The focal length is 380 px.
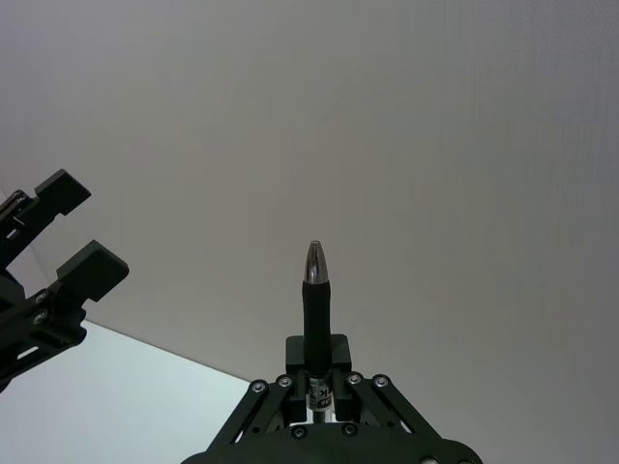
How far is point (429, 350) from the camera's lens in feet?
1.06

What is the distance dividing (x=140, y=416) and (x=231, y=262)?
247mm

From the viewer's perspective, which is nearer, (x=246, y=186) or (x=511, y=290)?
(x=511, y=290)

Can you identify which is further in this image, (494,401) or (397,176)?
(494,401)

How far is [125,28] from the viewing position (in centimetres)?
33.9

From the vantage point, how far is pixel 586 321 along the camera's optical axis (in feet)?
0.80

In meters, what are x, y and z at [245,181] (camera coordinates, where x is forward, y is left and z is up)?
(0.352, 0.057, 0.047)

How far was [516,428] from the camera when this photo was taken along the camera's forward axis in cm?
31.2

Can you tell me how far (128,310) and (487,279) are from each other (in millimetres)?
566

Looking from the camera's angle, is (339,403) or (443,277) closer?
(339,403)

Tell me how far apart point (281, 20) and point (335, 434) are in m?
0.25

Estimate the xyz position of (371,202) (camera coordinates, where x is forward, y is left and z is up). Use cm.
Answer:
(29.0, -5.0, 2.3)

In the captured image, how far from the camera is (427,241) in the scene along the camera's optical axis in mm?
279

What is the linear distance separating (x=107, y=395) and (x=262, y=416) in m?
0.50

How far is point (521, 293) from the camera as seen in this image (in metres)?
0.26

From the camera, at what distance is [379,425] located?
0.410 ft

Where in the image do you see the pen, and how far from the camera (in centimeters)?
[316, 301], 14.8 centimeters

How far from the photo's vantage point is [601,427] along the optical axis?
0.887 ft
